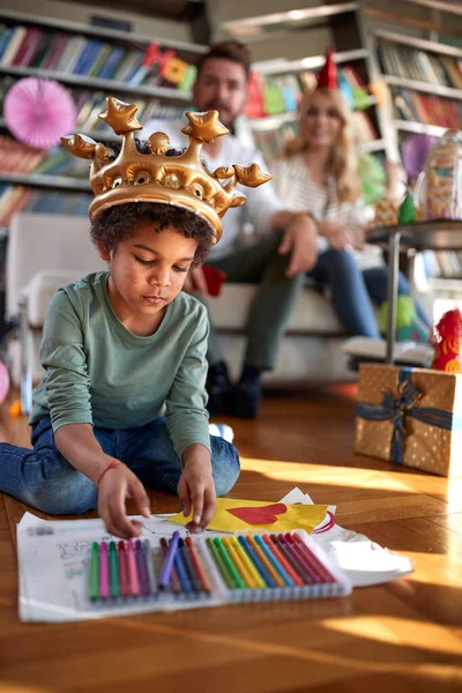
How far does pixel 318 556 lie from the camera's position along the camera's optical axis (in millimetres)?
747

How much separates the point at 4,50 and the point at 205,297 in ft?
5.68

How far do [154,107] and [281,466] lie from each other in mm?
2432

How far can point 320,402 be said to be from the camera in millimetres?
2301

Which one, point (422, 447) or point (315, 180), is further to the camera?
point (315, 180)

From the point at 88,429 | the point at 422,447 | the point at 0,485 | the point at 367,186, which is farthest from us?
the point at 367,186

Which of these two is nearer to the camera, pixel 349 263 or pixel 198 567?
pixel 198 567

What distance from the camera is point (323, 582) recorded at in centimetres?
68

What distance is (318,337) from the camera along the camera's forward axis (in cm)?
230

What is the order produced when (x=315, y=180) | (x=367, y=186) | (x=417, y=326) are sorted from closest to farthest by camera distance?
(x=417, y=326), (x=315, y=180), (x=367, y=186)

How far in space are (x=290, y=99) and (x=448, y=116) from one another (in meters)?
1.01

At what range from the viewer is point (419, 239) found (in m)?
1.68

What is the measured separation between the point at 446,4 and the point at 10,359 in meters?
3.10

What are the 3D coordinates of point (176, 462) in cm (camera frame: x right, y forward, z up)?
(-9, 106, -19)

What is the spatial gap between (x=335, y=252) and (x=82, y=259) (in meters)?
1.05

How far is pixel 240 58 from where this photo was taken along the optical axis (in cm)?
217

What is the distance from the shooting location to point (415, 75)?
3570mm

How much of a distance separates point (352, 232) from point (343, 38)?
1758 millimetres

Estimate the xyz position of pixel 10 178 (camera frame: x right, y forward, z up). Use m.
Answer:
(-1.01, 2.92, 0.77)

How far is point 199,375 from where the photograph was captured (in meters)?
1.03

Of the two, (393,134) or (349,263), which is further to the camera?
(393,134)

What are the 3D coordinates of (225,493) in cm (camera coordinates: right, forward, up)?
(-1, 105, -24)

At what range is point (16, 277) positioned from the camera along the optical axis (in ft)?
8.29
